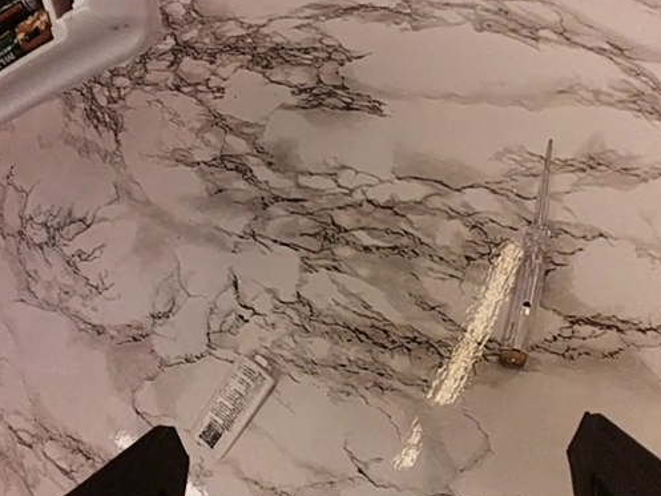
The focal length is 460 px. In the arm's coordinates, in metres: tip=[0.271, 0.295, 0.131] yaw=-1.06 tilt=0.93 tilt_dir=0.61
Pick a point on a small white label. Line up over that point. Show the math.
Small white label: at (245, 386)
Going straight down, the gripper lands at: (411, 442)
Error right in the picture ≈ -0.082 m
Error up in the picture ≈ 0.027 m
Picture right, in the arm's axes = (cos(yaw), sin(yaw)) = (cos(-1.06), sin(-1.06)) = (0.489, -0.872)
Picture up, in the arm's axes = (-sin(yaw), cos(yaw)) = (0.872, 0.489)
Move = error right × picture right + error up × picture up = -0.082 × (0.489, -0.872) + 0.027 × (0.872, 0.489) = (-0.017, 0.085) m
Goal = tip + move = (0.271, 0.295) + (-0.017, 0.085) = (0.254, 0.380) m
Length of the move = √((-0.017)² + 0.085²) = 0.087 m
Lined up before moving (within 0.02 m)? 0.087 ≥ 0.02, so no
